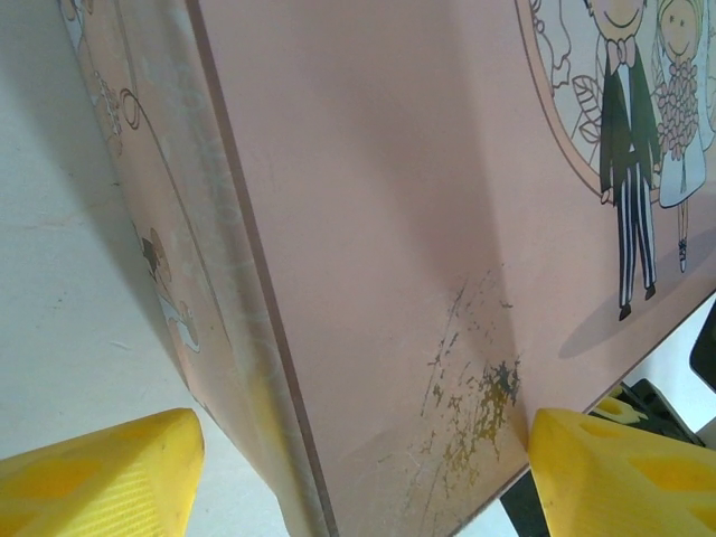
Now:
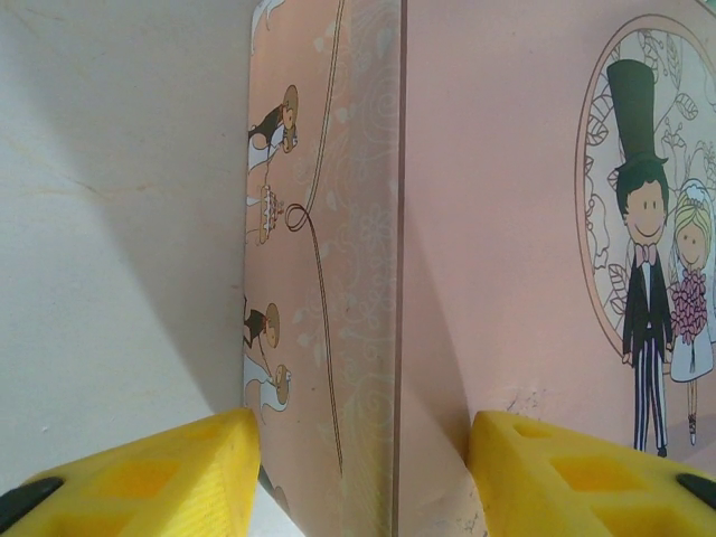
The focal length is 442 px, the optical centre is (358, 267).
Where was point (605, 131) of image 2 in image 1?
out of view
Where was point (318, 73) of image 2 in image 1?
out of view
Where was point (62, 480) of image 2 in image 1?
on the gripper
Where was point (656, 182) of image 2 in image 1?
out of view
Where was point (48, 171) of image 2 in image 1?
out of view
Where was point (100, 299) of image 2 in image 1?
out of view
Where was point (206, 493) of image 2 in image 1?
on the gripper
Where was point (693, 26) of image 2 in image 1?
out of view
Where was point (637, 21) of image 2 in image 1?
out of view
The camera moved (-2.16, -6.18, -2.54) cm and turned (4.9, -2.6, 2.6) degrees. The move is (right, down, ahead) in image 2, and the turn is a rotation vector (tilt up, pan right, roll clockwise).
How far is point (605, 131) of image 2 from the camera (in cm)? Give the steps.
In image 1: out of view, so can't triangulate
Depth ≈ 12.5 cm
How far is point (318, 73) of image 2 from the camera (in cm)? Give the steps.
In image 1: out of view, so can't triangulate
Depth ≈ 10.4 cm
